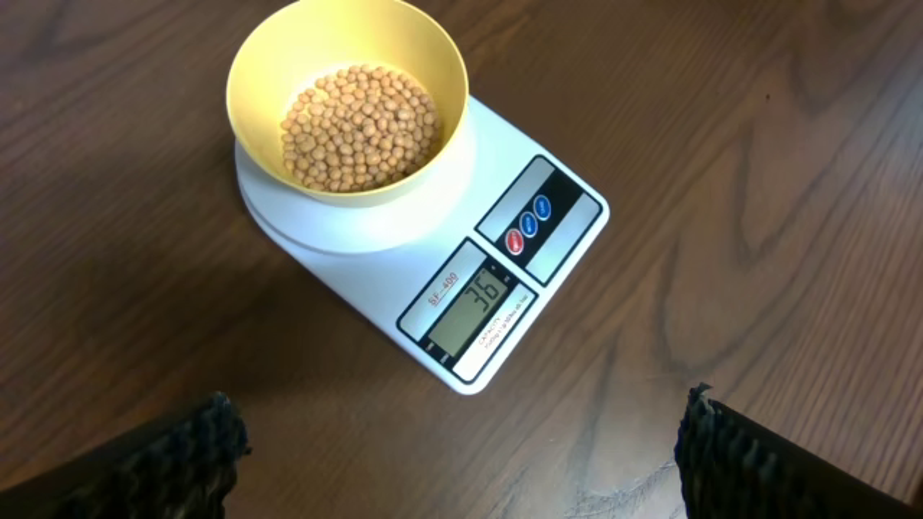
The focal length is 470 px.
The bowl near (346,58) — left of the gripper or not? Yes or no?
Yes.
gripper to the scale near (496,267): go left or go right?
Confirmed: right.
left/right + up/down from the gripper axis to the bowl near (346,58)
It's 70 mm left and 58 mm up in the gripper's frame.
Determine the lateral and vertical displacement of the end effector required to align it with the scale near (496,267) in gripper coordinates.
You'd move 19 mm right and 54 mm down.
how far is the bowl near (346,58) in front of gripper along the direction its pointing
Around 233 mm forward.
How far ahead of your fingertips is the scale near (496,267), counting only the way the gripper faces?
I'd say 178 mm.
